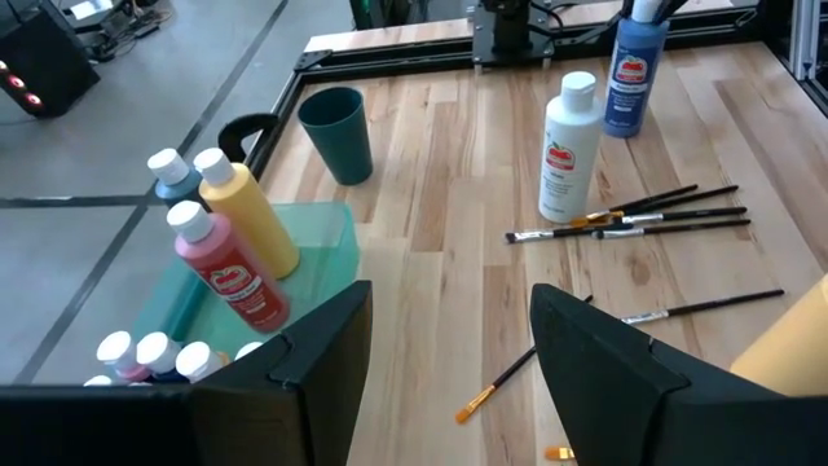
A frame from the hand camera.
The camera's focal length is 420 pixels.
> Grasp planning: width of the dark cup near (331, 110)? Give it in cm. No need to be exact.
7 cm
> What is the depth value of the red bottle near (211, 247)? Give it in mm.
331 mm
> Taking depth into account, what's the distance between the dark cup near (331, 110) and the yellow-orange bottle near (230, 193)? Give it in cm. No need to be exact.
21 cm
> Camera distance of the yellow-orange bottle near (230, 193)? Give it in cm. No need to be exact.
38 cm
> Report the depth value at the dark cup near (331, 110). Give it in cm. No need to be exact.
54 cm
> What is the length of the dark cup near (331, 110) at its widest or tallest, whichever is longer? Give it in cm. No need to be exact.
12 cm
